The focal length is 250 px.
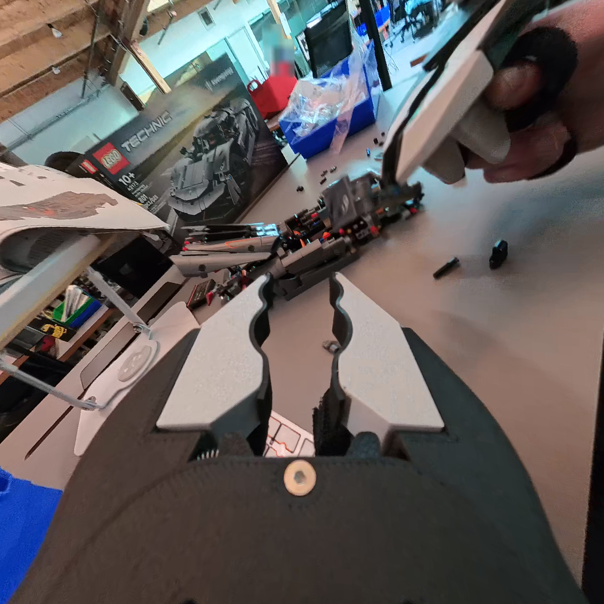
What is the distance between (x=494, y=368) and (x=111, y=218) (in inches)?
19.09

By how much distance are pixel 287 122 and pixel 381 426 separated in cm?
71.6

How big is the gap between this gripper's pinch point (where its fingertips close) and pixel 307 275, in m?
0.144

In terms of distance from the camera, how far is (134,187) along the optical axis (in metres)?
0.492

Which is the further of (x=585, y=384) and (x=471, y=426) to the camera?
(x=585, y=384)

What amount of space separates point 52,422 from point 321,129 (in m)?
0.781

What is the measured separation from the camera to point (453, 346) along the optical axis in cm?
17.9

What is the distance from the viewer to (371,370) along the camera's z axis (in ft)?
0.251

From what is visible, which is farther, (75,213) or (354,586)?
(75,213)

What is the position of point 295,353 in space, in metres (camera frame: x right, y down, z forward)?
(-0.006, 0.051, 0.252)

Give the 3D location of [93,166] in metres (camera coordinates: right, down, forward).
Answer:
(-0.371, -0.242, 0.452)

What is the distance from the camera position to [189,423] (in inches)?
2.46

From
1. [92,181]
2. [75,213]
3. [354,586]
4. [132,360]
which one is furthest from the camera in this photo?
[92,181]

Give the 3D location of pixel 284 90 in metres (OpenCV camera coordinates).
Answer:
(-0.162, -1.999, 2.391)

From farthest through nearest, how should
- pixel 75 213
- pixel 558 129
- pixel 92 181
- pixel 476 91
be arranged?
pixel 92 181, pixel 75 213, pixel 558 129, pixel 476 91

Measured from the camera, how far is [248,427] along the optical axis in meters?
0.072

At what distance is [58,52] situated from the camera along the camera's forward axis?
4596 mm

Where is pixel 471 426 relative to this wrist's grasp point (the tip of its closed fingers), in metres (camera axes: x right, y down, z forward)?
(0.041, 0.046, -0.090)

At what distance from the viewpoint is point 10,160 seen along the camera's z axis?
489.8 cm

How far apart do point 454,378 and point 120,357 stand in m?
0.544

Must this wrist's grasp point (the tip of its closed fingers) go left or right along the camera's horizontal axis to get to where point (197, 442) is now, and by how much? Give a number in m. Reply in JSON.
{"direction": "left", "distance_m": 0.024}

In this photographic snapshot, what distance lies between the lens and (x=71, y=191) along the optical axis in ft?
1.324

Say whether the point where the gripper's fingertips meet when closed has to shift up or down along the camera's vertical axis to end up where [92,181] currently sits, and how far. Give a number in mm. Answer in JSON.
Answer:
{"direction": "up", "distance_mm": 194}

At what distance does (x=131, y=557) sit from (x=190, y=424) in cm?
2.5

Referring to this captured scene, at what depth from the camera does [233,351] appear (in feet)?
0.272

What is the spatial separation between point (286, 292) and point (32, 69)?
748.6 cm

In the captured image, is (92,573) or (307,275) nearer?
(92,573)
